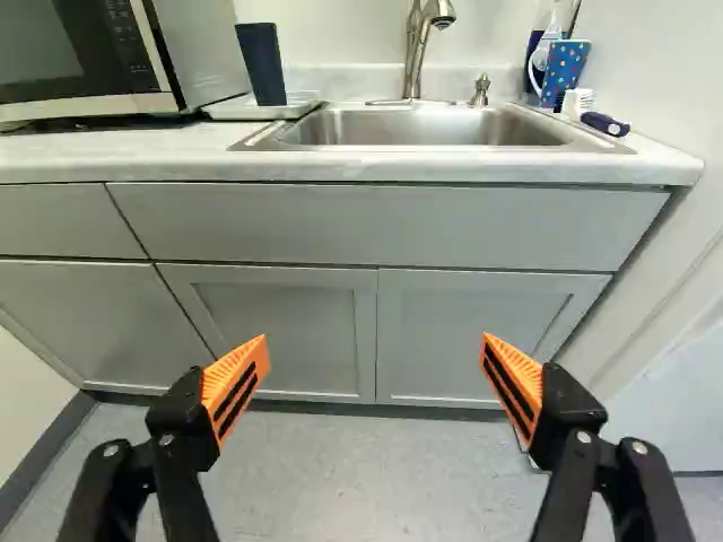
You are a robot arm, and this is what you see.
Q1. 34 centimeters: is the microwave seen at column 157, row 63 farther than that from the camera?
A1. Yes

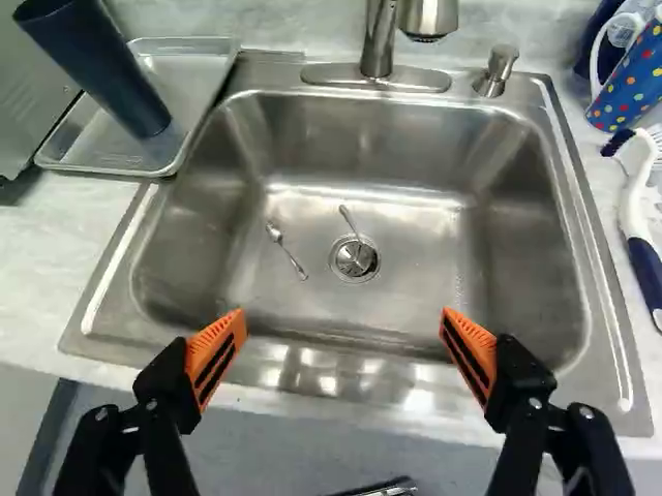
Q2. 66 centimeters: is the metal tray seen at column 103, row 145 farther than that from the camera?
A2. No

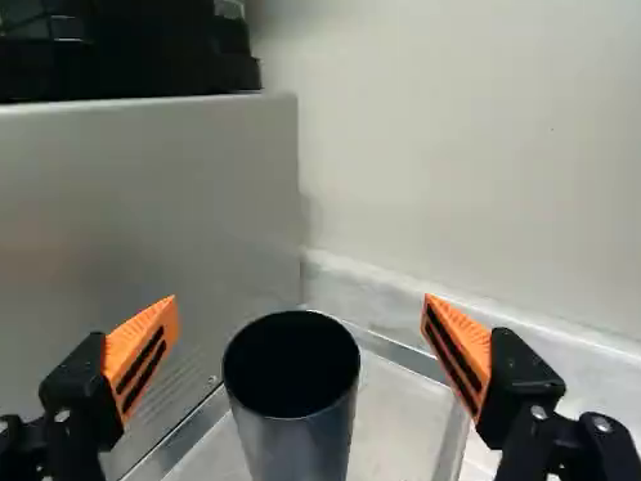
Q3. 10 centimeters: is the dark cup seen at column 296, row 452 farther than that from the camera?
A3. Yes

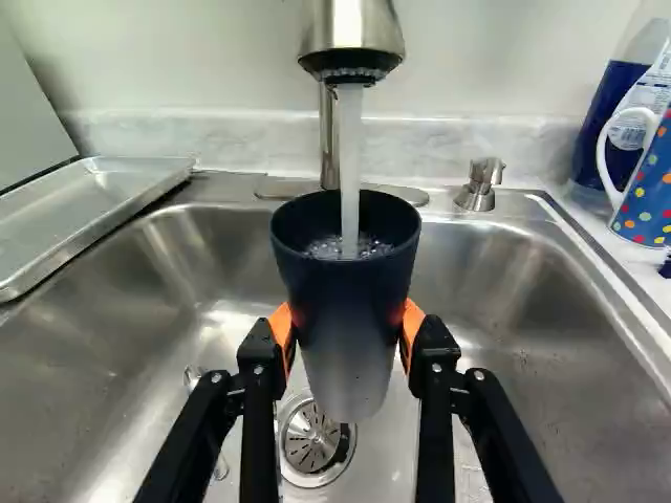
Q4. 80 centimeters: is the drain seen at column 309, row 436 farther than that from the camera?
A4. No

